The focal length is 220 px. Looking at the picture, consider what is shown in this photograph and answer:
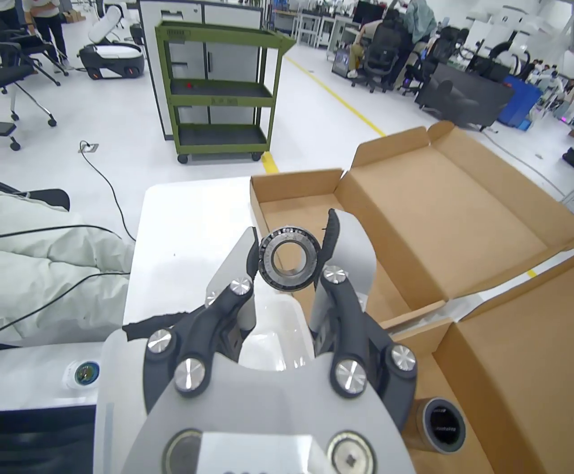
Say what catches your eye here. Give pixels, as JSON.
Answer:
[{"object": "bearing", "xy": [289, 260]}]

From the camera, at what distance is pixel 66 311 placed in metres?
0.43

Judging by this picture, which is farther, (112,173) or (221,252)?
(112,173)

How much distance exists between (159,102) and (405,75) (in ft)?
11.98

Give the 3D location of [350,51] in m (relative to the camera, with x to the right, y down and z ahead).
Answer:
(1.058, -2.707, 3.128)

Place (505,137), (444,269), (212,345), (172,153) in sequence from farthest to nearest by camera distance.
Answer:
1. (505,137)
2. (172,153)
3. (444,269)
4. (212,345)

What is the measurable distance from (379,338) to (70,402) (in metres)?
0.63

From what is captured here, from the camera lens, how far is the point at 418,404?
0.21 metres

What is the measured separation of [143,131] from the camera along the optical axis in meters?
1.71

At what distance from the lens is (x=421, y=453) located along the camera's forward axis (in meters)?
0.22

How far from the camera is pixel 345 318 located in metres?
0.07

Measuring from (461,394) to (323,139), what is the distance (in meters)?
1.99

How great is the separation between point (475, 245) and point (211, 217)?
46.5cm

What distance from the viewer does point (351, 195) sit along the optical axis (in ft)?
1.50

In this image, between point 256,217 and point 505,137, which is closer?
point 256,217

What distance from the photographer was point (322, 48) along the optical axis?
4.58 metres

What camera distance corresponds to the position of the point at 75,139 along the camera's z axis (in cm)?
152.3

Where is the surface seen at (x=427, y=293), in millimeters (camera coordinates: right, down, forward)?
(221, 97, 313)
